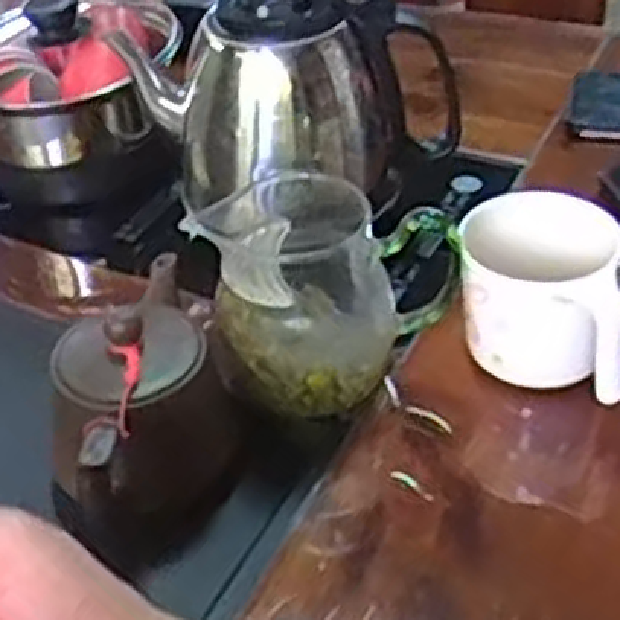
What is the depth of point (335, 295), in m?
0.48
